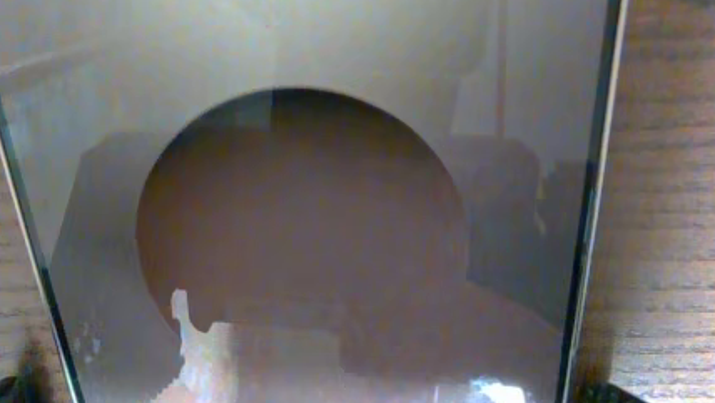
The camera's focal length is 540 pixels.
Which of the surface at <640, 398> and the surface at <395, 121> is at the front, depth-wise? surface at <395, 121>
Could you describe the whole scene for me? A flat, glossy panel with straight edges lies on a brown wood-grain surface. It has a large dark round area in the middle, and its shiny face shows blurry reflections. Small dark shapes, probably parts of the gripper, show at the bottom corners.
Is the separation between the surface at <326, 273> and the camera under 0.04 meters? no
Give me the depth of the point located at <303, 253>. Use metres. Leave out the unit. 0.08
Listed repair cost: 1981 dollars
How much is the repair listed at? 1981 dollars
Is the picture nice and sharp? No, it's rather soft and blurry.
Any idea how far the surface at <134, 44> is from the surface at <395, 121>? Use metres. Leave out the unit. 0.04
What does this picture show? It shows a close-up of a shiny, flat panel with a big dark circle on it, resting on a wood-grain surface.
